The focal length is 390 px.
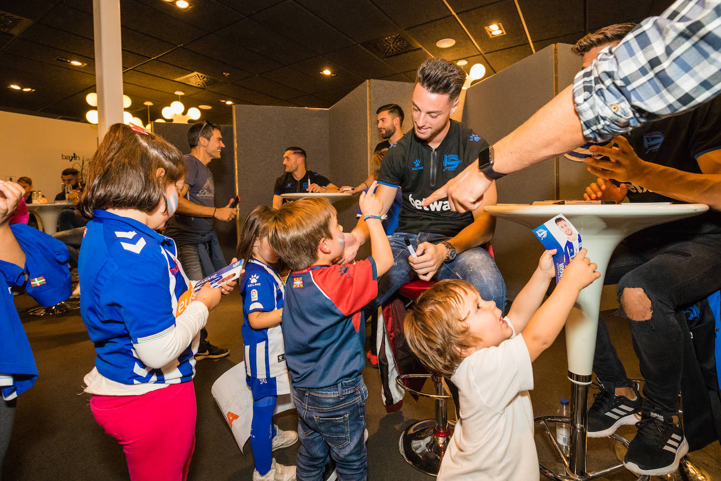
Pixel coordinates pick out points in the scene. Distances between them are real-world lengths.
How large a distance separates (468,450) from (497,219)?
2674 millimetres

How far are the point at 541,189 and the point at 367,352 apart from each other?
1890 mm

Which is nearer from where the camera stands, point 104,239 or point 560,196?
point 104,239

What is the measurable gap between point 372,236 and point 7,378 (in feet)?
3.43

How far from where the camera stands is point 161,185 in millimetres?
1073

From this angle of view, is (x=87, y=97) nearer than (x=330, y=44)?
No

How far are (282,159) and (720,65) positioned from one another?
4471 mm

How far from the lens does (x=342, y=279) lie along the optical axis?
1.14 meters

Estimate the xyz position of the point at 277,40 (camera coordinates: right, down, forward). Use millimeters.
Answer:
(-1046, -2535, 4891)

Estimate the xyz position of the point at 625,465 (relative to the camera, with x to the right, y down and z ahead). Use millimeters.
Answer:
(835, 709, 1218)

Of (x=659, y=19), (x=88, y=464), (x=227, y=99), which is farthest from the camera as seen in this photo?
(x=227, y=99)

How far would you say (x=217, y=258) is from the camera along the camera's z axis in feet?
10.6

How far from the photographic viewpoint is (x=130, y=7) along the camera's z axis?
404cm

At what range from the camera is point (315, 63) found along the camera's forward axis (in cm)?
570

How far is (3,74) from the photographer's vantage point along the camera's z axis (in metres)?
6.04

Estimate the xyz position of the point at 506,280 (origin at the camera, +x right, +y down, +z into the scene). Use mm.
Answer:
(1358, 374, 3602)

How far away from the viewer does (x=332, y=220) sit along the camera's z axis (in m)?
1.25

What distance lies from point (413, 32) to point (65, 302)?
17.0 feet

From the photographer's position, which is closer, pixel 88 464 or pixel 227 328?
pixel 88 464

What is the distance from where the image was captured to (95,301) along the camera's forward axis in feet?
3.14

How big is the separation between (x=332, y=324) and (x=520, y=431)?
0.57 m

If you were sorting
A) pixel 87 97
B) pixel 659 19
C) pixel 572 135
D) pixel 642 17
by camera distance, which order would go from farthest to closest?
pixel 87 97
pixel 642 17
pixel 572 135
pixel 659 19

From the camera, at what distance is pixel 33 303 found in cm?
467
